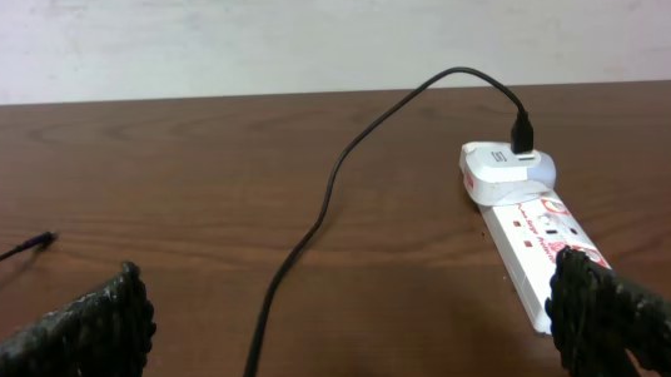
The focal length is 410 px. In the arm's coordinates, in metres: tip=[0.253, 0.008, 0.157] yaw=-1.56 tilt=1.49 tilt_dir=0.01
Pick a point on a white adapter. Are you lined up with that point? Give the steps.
White adapter: pixel (508, 179)
Spot straight below the gripper: below the picture
Gap right in the picture ≈ 0.129 m
Gap up in the picture ≈ 0.205 m
Picture right, in the arm's axes = (cos(yaw), sin(yaw)) = (cos(-1.56), sin(-1.56)) = (0.011, -1.000)
Picture up, in the arm's axes = (-sin(yaw), cos(yaw)) = (1.000, 0.011)
Move = gap right · picture right + gap up · picture up = 0.129 · (0.011, -1.000) + 0.205 · (1.000, 0.011) = (0.206, -0.127) m
Target = tip + move = (0.253, 0.008) + (0.206, -0.127) = (0.459, -0.119) m
Length of the move = √(0.206² + (-0.127)²) = 0.242 m
Lined up (within 0.02 m)? 0.242 ≥ 0.02, so no
